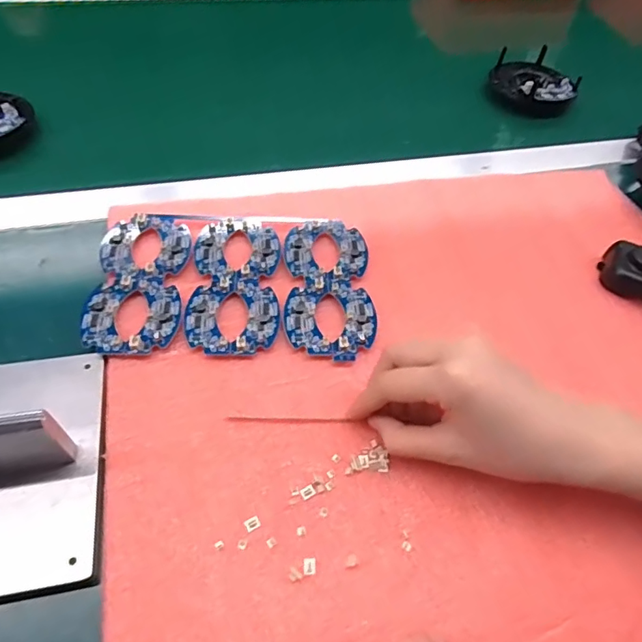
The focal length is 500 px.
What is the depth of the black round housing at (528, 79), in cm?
59.5
